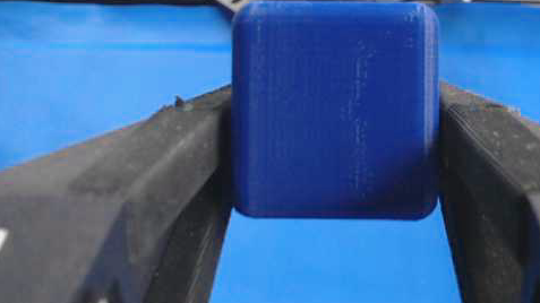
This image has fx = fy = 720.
(1) Is the width of the blue block above 8 cm? Return a boolean.
Solution: False
